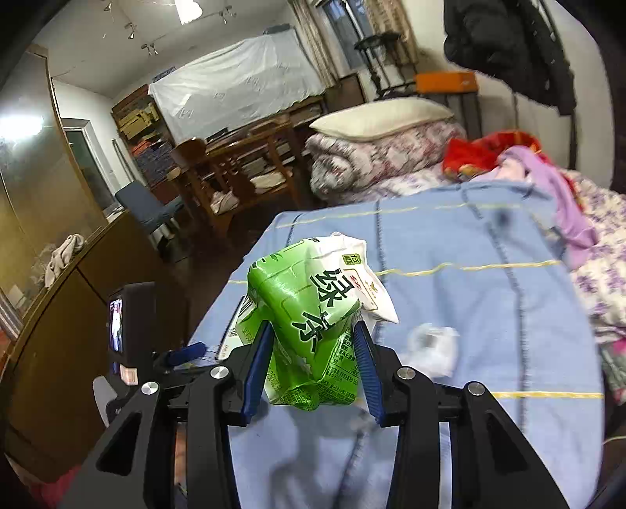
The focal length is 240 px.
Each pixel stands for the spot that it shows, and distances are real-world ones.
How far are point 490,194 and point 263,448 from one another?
48.2 centimetres

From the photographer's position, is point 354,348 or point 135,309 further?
point 135,309

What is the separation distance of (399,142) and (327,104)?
2364 mm

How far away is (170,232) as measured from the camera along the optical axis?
2.632 metres

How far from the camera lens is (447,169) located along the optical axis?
2.529 feet

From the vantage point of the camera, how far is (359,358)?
10.7cm

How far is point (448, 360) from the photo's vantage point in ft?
0.503

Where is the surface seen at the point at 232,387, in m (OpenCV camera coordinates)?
(-0.028, 0.042, 0.073)

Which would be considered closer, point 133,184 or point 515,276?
point 515,276

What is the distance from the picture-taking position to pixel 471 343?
0.171 meters

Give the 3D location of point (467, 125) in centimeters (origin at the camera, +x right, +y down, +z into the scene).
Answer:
(96.0, -88.6, 109.1)

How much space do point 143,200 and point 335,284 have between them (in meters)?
2.539

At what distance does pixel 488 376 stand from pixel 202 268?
1.808 m

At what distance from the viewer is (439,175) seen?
2.815 ft

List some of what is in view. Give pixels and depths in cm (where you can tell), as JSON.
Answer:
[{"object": "crushed green tea carton", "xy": [309, 317], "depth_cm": 11.0}, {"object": "wooden cabinet", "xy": [78, 313]}]

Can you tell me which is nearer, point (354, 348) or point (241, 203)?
point (354, 348)

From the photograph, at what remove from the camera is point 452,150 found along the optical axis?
83.8 centimetres

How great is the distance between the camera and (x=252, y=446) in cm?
16.9
